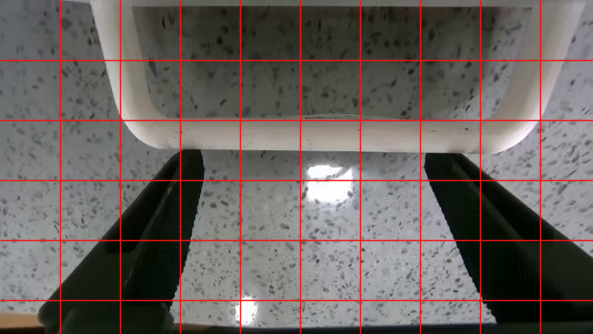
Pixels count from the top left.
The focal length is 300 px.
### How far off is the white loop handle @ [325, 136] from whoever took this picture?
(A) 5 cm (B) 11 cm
(B) 11 cm

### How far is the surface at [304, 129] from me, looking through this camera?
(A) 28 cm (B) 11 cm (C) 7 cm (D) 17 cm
(B) 11 cm

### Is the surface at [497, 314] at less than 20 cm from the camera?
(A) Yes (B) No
(A) Yes

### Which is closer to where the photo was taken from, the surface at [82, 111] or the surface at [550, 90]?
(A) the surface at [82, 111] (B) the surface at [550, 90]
(B) the surface at [550, 90]

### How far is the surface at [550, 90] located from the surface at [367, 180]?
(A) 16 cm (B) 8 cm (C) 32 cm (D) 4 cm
(B) 8 cm

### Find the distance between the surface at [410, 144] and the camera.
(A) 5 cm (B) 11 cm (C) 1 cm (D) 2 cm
(B) 11 cm

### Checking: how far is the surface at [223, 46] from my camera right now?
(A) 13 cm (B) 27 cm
(A) 13 cm

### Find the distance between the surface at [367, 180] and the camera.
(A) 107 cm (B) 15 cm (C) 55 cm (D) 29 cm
(B) 15 cm

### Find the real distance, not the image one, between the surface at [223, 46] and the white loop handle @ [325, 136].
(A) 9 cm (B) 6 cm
(B) 6 cm

